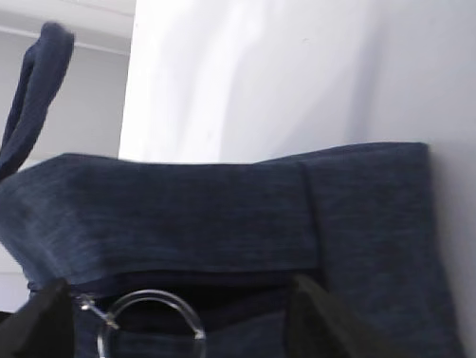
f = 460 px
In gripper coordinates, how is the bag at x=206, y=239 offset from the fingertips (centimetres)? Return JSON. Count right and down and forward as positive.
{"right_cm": 1, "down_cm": 0, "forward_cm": 4}

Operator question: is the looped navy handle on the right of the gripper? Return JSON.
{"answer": false}

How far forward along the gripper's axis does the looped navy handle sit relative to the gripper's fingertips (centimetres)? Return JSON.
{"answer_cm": 10}

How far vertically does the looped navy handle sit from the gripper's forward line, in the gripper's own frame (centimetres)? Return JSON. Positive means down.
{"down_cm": -5}

